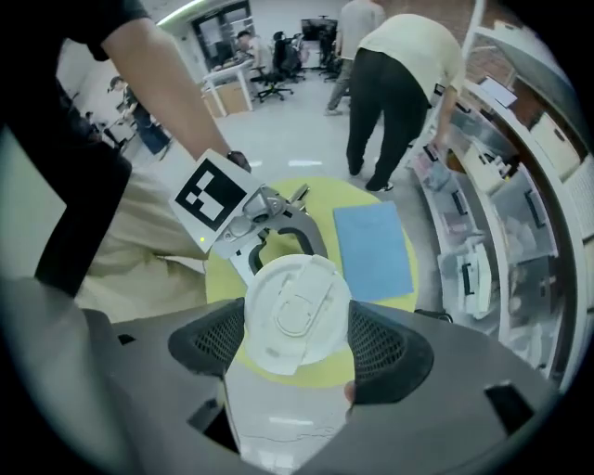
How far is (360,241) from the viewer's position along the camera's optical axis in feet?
0.955

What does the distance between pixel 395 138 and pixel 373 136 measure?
3.450ft

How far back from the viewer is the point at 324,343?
3.31 inches

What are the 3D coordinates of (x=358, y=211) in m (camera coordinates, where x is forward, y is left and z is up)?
(0.308, -0.144, 0.052)

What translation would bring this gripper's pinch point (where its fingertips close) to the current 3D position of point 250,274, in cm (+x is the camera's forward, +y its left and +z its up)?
(5.5, 5.0, 0.4)

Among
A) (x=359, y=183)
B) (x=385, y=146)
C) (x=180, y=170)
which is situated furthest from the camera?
(x=180, y=170)

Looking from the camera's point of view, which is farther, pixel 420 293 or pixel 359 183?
pixel 359 183

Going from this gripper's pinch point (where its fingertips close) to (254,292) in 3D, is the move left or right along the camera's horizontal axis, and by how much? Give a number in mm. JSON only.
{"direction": "left", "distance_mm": 23}

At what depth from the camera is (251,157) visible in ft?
4.497

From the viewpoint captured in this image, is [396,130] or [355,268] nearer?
[355,268]

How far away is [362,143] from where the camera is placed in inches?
34.65

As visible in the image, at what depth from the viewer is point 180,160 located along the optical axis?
4.850ft

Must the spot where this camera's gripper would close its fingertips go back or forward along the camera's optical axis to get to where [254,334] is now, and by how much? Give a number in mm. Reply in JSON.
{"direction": "back", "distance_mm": 20}

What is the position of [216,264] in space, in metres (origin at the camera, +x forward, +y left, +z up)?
(0.300, 0.189, -0.073)

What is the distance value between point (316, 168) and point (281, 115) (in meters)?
1.168

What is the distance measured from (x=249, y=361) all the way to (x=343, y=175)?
136.9cm

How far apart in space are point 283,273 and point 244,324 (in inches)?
2.29

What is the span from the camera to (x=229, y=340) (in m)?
0.072

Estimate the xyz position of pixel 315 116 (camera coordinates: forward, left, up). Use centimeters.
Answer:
(154.2, -24.3, 157.8)

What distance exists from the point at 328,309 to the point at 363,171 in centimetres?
142.5

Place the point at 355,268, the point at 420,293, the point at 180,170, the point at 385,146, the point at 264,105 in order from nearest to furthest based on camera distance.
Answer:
1. the point at 355,268
2. the point at 385,146
3. the point at 420,293
4. the point at 180,170
5. the point at 264,105

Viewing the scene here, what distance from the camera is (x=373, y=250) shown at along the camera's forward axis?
28.1cm

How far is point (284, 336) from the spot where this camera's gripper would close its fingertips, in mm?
29

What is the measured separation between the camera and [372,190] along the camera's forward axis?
1.097 m

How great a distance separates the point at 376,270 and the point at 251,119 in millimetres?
2398

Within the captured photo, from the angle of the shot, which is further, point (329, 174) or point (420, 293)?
point (329, 174)

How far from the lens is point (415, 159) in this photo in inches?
38.27
